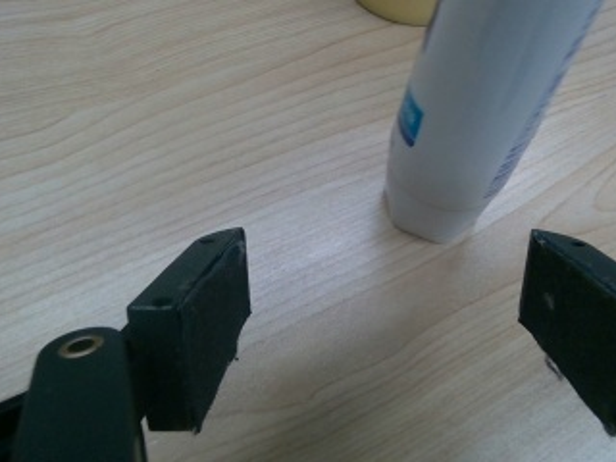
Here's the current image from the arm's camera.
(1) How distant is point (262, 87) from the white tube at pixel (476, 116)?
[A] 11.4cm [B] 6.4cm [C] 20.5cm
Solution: [A]
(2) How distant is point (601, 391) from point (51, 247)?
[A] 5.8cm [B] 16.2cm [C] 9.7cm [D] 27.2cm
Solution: [B]
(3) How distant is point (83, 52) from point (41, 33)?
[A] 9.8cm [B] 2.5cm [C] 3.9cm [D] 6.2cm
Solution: [B]
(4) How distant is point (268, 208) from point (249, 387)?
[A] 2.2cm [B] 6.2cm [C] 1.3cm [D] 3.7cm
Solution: [B]
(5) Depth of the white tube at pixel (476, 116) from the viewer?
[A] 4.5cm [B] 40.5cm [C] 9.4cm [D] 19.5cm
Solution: [C]
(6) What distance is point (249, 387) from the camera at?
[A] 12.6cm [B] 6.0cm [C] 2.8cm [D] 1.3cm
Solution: [A]
